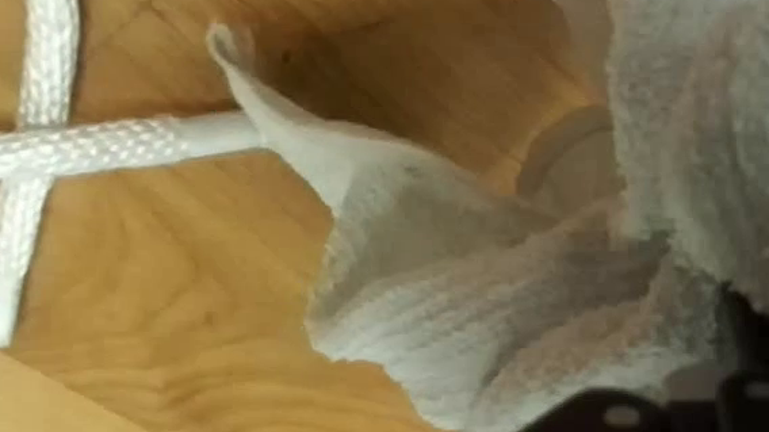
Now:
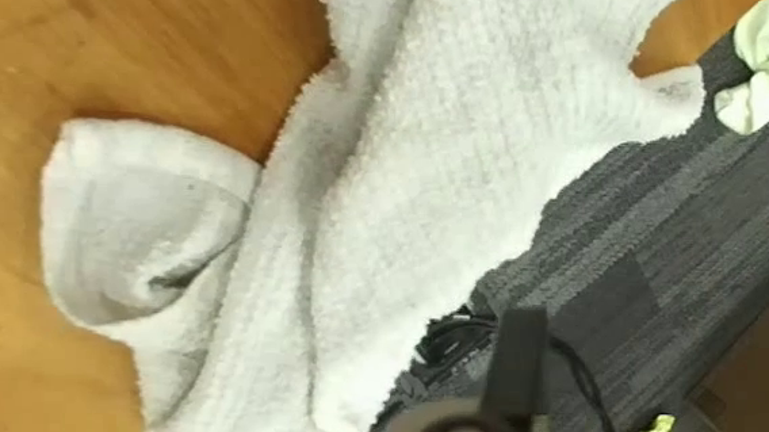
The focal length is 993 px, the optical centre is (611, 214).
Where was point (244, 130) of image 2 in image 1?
hidden
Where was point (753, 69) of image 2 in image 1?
out of view
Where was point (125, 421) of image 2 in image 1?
hidden
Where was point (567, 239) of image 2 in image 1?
out of view
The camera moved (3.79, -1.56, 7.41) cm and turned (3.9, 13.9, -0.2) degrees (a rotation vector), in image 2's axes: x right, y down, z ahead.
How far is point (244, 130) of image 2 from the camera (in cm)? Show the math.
Same point in image 1: hidden, so can't triangulate
Depth ≈ 30.0 cm
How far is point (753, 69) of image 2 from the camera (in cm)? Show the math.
Same point in image 1: out of view, so can't triangulate
Depth ≈ 166.0 cm
